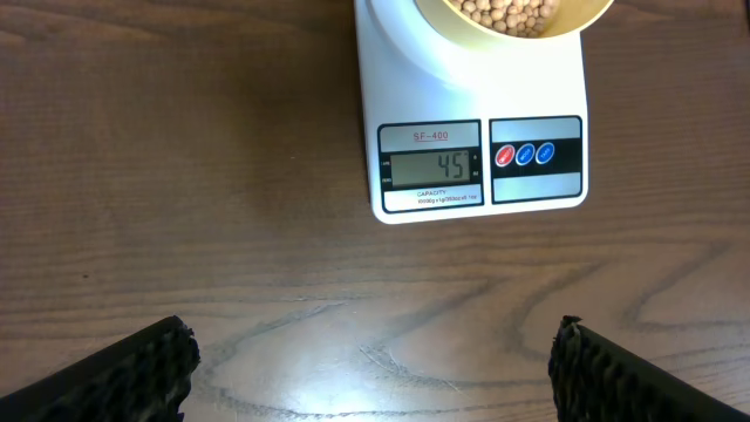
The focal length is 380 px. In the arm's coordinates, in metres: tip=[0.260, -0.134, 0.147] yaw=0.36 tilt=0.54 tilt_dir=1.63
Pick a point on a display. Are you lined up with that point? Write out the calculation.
Display: at (425, 168)
Spot straight below the gripper: (333, 277)
Offset right in the image ~ 0.055 m
Offset up in the image ~ 0.070 m
Image right, in the arm's axes = (cos(yaw), sin(yaw)) = (cos(0.36), sin(0.36)) = (0.936, 0.352)
Image up, in the arm's axes = (-sin(yaw), cos(yaw)) = (-0.352, 0.936)
Move = offset right * image right + offset up * image up = 0.055 * (0.936, 0.352) + 0.070 * (-0.352, 0.936) = (0.027, 0.085) m
Target = tip + move = (0.260, -0.134) + (0.027, 0.085) = (0.287, -0.049) m
Distance to move = sqrt(0.027**2 + 0.085**2) = 0.089 m
Lined up (within 0.02 m)? 0.089 >= 0.02, so no
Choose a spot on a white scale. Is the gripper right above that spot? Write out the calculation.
White scale: at (477, 115)
Spot straight below the gripper: (333, 277)
Offset right in the image ~ 0.087 m
Offset up in the image ~ 0.104 m
Image right, in the arm's axes = (cos(yaw), sin(yaw)) = (cos(0.36), sin(0.36)) = (0.936, 0.352)
Image up, in the arm's axes = (-sin(yaw), cos(yaw)) = (-0.352, 0.936)
Move = offset right * image right + offset up * image up = 0.087 * (0.936, 0.352) + 0.104 * (-0.352, 0.936) = (0.045, 0.128) m
Target = tip + move = (0.260, -0.134) + (0.045, 0.128) = (0.305, -0.006) m
Distance to move = sqrt(0.045**2 + 0.128**2) = 0.136 m
Lined up (within 0.02 m)? 0.136 >= 0.02, so no
